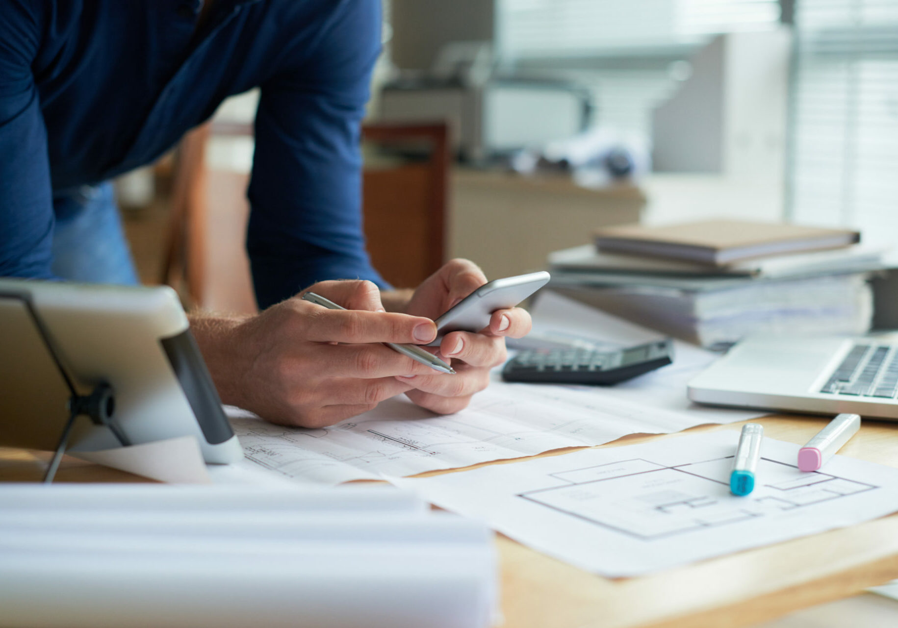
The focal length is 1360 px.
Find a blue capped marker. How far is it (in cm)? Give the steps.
Location: (746, 459)
Endpoints: (738, 494), (754, 423)
Apparent size = √((754 - 738)² + (494 - 423)²) = 73 px
True size ≈ 5.1 cm
Distance from the camera = focal length × true size / apparent size = 1360 × 5.1 / 73 = 95.0 cm
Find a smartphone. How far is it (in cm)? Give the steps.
Location: (488, 303)
Endpoints: (429, 344), (546, 272)
Apparent size = √((546 - 429)² + (344 - 272)²) = 137 px
True size ≈ 10.6 cm
Distance from the camera = focal length × true size / apparent size = 1360 × 10.6 / 137 = 105.2 cm
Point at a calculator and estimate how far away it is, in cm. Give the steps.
Location: (588, 364)
Endpoints: (502, 370), (673, 358)
Apparent size = √((673 - 502)² + (370 - 358)²) = 171 px
True size ≈ 15.8 cm
Distance from the camera = focal length × true size / apparent size = 1360 × 15.8 / 171 = 125.7 cm
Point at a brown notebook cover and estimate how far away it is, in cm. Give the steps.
Location: (721, 239)
Endpoints: (595, 241), (859, 238)
Apparent size = √((859 - 595)² + (241 - 238)²) = 264 px
True size ≈ 29.4 cm
Distance from the camera = focal length × true size / apparent size = 1360 × 29.4 / 264 = 151.5 cm
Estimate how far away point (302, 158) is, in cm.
152.2
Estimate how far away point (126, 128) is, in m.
1.45
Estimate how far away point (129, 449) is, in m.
0.94
